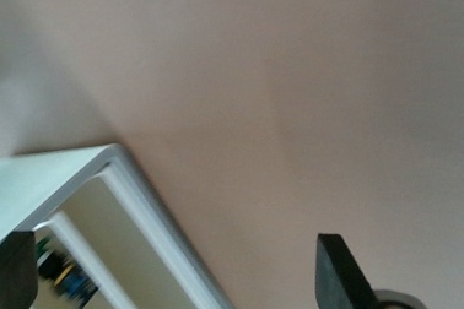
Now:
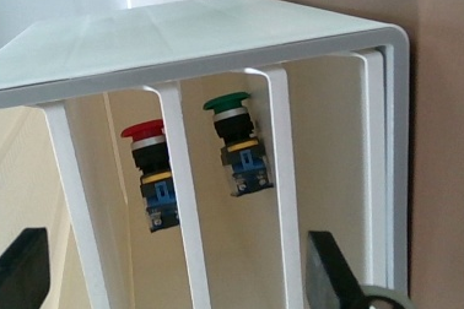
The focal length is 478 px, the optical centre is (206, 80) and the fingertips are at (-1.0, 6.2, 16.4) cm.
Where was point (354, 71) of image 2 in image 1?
[104, 184]
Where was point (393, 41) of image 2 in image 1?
[114, 154]
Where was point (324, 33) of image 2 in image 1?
[74, 172]
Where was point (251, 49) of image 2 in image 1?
[33, 212]
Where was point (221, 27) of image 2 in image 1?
[1, 206]
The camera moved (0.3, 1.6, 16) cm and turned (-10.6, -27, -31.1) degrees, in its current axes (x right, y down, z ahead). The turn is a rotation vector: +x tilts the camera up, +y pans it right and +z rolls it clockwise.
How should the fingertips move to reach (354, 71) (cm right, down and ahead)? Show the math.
Match in image 1: (104, 184)
Lens distortion: small
With the camera's turn undone = (104, 184) rotated by (10.6, 27, 31.1) degrees = (308, 91)
Disparity in x = 308 - 354 = -46 px
Pixels from centre = 308 - 206 = 102 px
Depth = (focal length · move right - pixels from centre · move ahead) / disparity = (478 · 0.3 - 102 · 16) / (-46) = (143.4 - 1632) / (-46) = -1488.6 / (-46) = 32.4 cm
Right of the camera = (x - centre x) · depth / focal length = (354 - 206) · 32.4 / 478 = 10.0 cm
Down from the camera = (y - centre y) · depth / focal length = (71 - 80) · 32.4 / 478 = -0.6 cm
From the fingertips = (right, down, depth) - fingertips = (10.0, -0.6, 32.4) - (-1.0, 6.2, 16.4) = (11.0, -6.8, 16.0) cm
If I closed now, would that point be between the fingertips? no
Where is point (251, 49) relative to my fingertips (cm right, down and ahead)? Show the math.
Match in image 1: (33, 212)
Lens distortion: small, but the parallax is too slight for a reliable depth
Estimated depth ≈ 28.1 cm
Right of the camera = (x - centre x) · depth / focal length = (251 - 206) · 28.1 / 478 = 2.6 cm
Down from the camera = (y - centre y) · depth / focal length = (49 - 80) · 28.1 / 478 = -1.8 cm
From the fingertips = (right, down, depth) - fingertips = (2.6, -1.8, 28.1) - (-1.0, 6.2, 16.4) = (3.6, -8.0, 11.7) cm
If I closed now, would that point be between the fingertips? no
